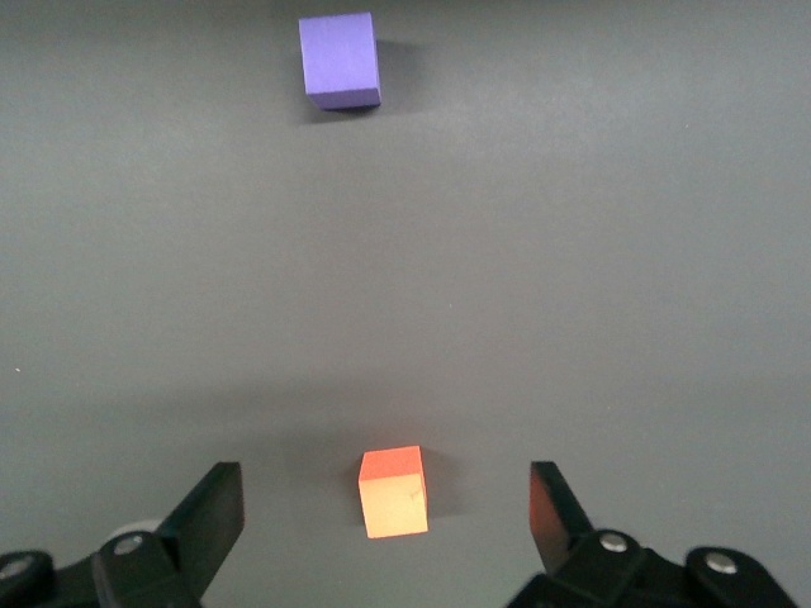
<question>The orange block near (394, 493) — how wide is it in reality in cm?</question>
<answer>6.4 centimetres.</answer>
<question>How far is the orange block near (394, 493) from me, looking through this camera in cm?</question>
<answer>47.6 centimetres.</answer>
<question>What's the camera depth reading for the purple block near (341, 60) in cm?</question>
<answer>41.2 centimetres.</answer>
